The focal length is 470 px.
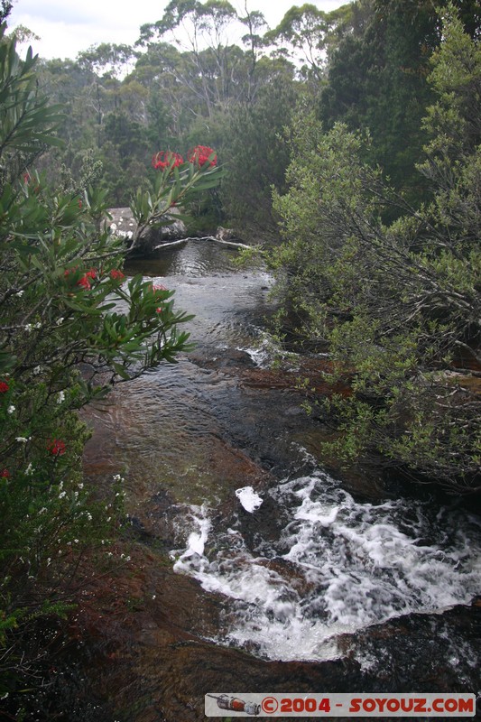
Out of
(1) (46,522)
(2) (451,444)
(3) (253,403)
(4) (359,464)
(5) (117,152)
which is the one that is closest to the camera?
(1) (46,522)

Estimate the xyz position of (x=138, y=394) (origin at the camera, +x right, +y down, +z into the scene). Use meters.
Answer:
(-1.76, 0.58, 8.14)

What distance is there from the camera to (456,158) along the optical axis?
24.7ft

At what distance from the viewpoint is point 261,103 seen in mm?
17031

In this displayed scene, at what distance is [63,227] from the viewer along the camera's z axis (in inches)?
117

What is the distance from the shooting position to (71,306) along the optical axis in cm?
264

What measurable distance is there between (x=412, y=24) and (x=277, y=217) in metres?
5.62

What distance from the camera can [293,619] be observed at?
13.9 feet

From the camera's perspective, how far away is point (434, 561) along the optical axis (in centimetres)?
495

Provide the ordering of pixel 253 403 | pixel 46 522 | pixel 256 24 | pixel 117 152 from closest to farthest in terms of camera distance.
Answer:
pixel 46 522 → pixel 253 403 → pixel 117 152 → pixel 256 24

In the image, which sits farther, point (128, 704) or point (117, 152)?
point (117, 152)

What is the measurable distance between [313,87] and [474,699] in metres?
37.7

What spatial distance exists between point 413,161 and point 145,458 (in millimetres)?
9260

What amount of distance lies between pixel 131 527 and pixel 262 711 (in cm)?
229

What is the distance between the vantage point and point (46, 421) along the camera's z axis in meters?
3.15

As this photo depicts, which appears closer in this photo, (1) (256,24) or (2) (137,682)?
(2) (137,682)

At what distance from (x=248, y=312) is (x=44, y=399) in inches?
359

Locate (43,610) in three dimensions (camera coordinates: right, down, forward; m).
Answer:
(-1.18, 1.50, 2.83)

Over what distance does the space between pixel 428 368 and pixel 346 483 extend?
1.81 metres

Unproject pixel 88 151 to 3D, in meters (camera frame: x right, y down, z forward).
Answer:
(-7.53, -10.41, 23.41)

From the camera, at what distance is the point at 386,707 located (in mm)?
3533

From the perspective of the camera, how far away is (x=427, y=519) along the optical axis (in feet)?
18.2
